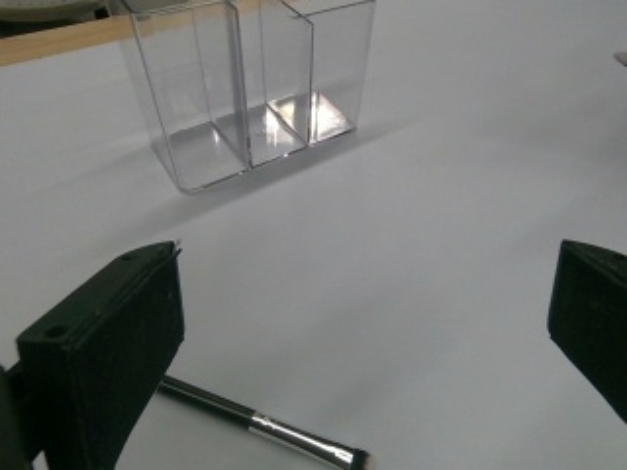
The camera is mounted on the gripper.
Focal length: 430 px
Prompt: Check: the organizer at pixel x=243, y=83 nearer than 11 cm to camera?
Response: No

